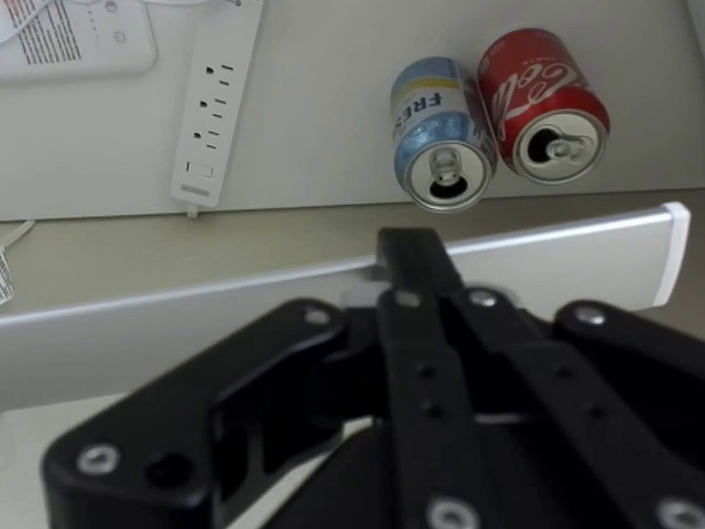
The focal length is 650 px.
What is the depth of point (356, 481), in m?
0.084
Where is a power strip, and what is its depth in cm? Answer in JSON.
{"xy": [221, 81], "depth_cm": 49.1}
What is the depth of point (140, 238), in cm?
59.6
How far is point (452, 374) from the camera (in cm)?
9.6
